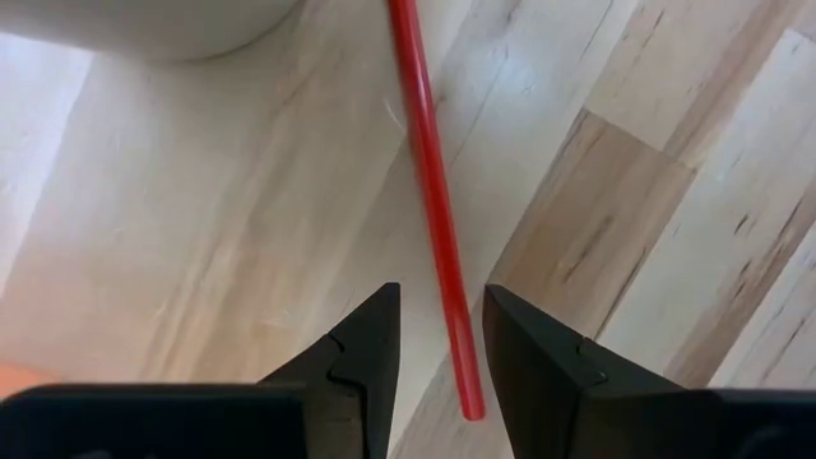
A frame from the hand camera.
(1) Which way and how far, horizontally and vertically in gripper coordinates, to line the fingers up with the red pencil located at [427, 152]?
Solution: left: 0.5 centimeters, then up: 3.6 centimeters
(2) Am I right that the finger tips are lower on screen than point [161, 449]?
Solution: no
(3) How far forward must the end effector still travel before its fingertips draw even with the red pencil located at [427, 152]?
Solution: 2.7 centimeters
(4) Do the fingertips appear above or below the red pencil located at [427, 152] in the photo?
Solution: below
